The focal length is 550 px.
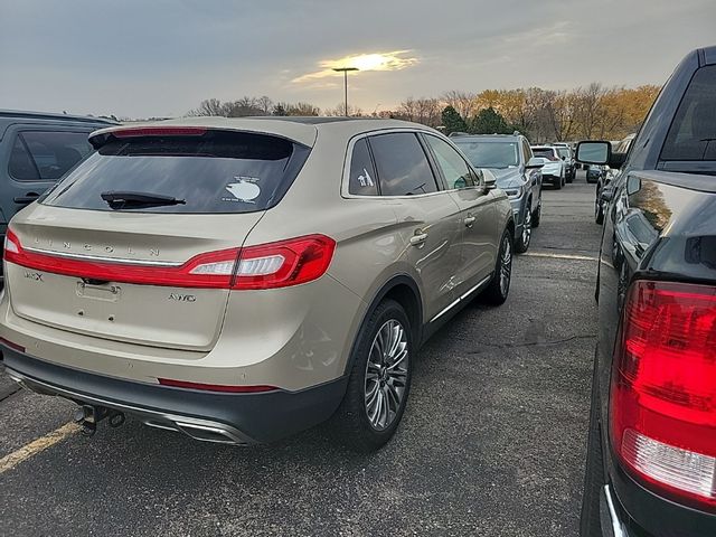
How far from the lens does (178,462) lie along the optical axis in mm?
2898

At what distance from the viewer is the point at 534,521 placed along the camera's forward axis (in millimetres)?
2424

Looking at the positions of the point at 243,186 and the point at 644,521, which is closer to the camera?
the point at 644,521

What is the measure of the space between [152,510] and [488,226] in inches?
130

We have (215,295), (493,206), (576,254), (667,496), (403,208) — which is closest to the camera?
(667,496)

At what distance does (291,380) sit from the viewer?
7.36ft

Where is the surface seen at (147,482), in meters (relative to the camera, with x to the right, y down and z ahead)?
(-1.05, 1.07, 2.73)

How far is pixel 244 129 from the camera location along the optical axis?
2.60m

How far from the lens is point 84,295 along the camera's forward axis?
238cm

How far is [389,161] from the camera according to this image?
3.31 m

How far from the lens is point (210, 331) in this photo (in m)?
2.17

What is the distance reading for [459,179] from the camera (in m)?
4.28

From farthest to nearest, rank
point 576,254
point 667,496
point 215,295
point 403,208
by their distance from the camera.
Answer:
point 576,254 → point 403,208 → point 215,295 → point 667,496

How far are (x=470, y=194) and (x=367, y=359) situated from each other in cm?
209

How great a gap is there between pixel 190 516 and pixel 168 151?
5.61ft

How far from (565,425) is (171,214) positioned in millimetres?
2486

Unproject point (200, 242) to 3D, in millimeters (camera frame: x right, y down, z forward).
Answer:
(-618, -103, 2160)

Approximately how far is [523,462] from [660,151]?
1.72 meters

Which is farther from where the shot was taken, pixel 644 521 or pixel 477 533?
pixel 477 533

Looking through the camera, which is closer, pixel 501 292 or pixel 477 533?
pixel 477 533

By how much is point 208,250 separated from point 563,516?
1938mm

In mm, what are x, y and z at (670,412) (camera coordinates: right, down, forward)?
(661, 304, 1160)

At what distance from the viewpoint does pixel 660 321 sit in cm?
115
